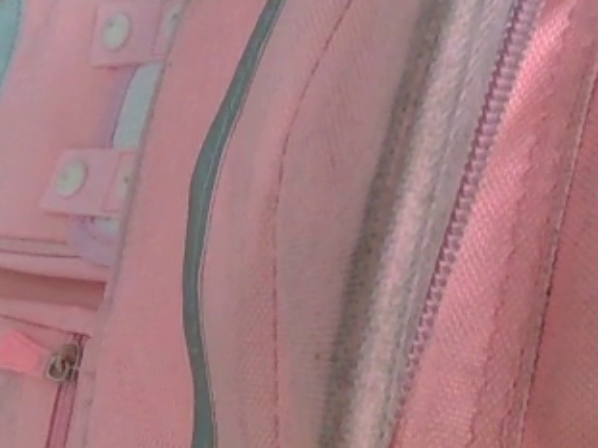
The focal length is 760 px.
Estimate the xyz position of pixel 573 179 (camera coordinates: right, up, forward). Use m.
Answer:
(0.039, 0.006, 0.106)

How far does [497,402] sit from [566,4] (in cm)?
5.9

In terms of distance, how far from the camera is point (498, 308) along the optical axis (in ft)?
0.338

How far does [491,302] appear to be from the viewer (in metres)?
0.103

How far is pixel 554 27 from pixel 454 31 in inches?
1.07

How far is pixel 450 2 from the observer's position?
0.301 feet

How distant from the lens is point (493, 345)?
0.334 ft

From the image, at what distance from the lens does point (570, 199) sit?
4.16 inches

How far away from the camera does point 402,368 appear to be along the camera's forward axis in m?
0.081

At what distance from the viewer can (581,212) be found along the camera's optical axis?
10.4 cm

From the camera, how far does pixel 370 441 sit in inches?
3.05

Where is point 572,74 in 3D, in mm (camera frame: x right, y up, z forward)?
(40, 22, 109)

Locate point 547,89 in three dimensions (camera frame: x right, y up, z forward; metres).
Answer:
(0.036, 0.019, 0.108)

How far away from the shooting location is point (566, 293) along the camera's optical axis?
0.102 meters
